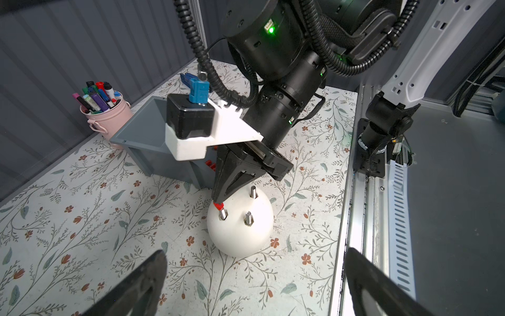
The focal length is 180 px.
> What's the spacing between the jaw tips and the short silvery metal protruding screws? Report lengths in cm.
From the fingertips, the distance to the short silvery metal protruding screws comes to 17.7 centimetres.
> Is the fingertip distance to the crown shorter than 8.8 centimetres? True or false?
False.
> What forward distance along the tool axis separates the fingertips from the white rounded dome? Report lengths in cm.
Projected onto the approach axis, the distance from the fingertips to the white rounded dome comes to 12.7 centimetres.
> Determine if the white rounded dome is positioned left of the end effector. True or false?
True.
